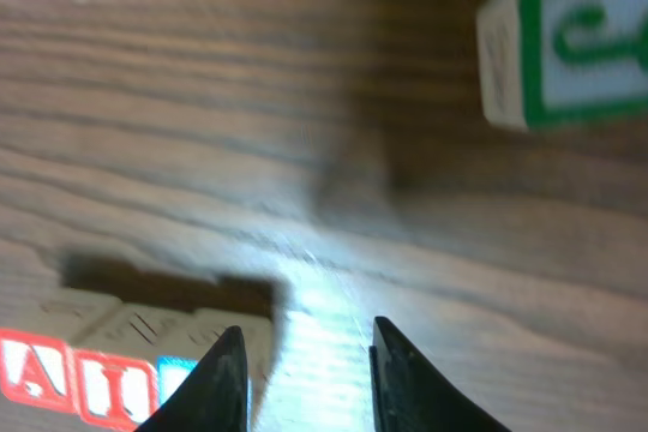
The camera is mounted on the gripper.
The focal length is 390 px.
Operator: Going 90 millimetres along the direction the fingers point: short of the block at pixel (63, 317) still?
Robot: No.
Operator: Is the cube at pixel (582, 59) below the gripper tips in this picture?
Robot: No.
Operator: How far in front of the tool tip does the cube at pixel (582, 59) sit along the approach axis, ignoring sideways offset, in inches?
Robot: Around 0.5 inches forward.
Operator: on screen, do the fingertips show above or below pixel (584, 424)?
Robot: In the 2D image, the fingertips are above pixel (584, 424).
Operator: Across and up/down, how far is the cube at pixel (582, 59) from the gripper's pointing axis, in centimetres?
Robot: Move 5.8 centimetres to the right and 6.7 centimetres up.
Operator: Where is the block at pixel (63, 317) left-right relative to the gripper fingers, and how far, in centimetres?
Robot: It comes to 8.3 centimetres to the left.
